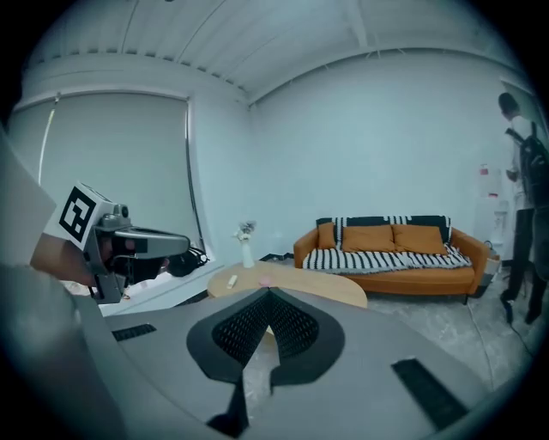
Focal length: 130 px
What's the depth of the surface at (389,220) in this frame?
Answer: approximately 110 cm
The surface at (289,137) is less than 80 cm from camera, true?
Answer: nope
What's the distance to the surface at (370,197) from the camera position?
Answer: approximately 122 cm
How far back from the lens is the surface at (248,168)?
Answer: approximately 181 cm
How far from the camera would you say the surface at (222,258) is?
Answer: approximately 150 cm
From the camera's point of view, which is nearer: the surface at (238,130) or the surface at (347,117)?
Answer: the surface at (347,117)
Taking depth into account, what's the distance between the surface at (222,258) and the surface at (238,130)?
Answer: approximately 182 cm
